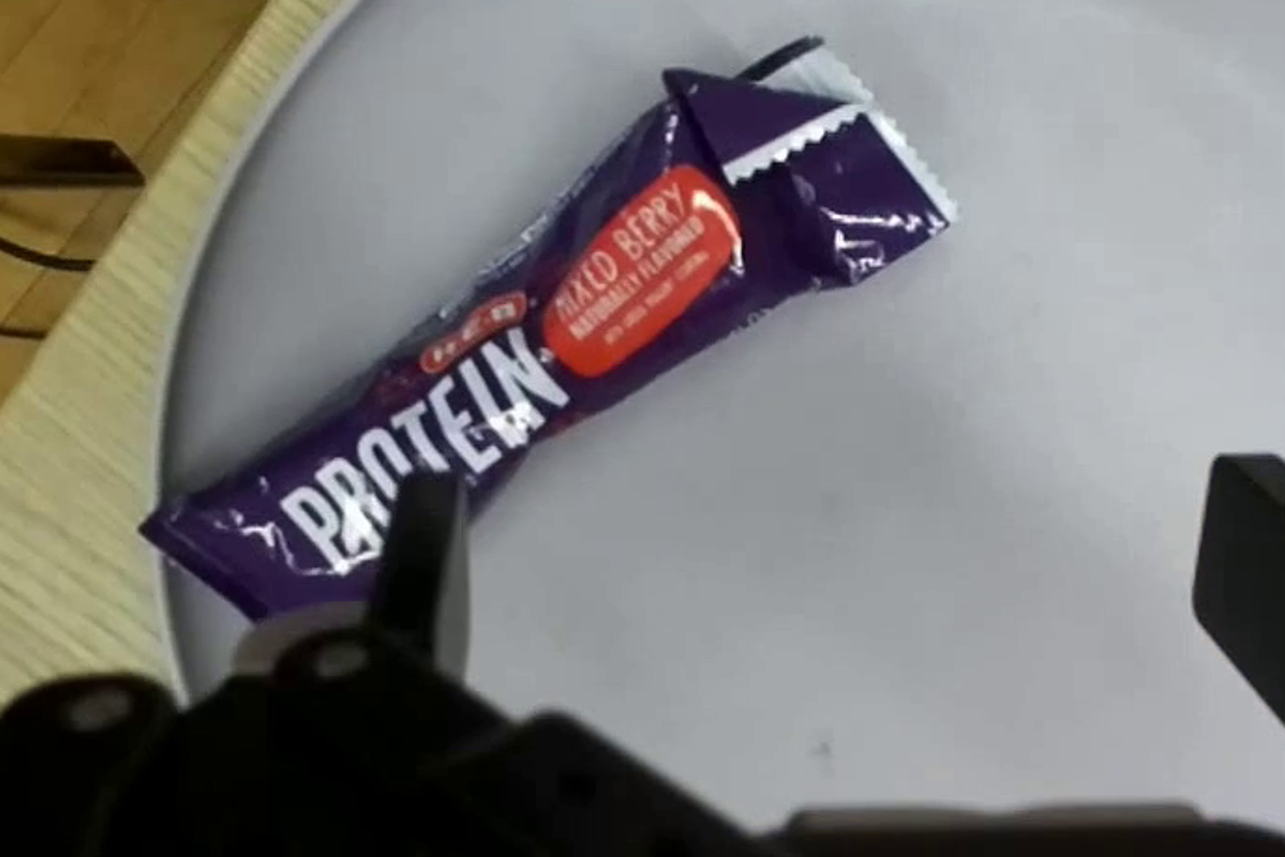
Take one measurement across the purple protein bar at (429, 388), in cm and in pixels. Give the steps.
Real size ~ 15.0 cm
Opposite edges: (168, 553), (874, 108)
Size in the image = sqrt((874 - 168)**2 + (553 - 108)**2) = 835 px
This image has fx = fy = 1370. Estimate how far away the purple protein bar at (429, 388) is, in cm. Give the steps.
Distance = focal length * real size / size in the image = 1370 * 15.0 / 835 = 24.6 cm
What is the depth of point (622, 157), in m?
0.227
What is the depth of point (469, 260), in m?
0.254
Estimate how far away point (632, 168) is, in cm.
22.4
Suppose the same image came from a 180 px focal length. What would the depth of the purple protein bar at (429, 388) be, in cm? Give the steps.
Distance = focal length * real size / size in the image = 180 * 15.0 / 835 = 3.2 cm
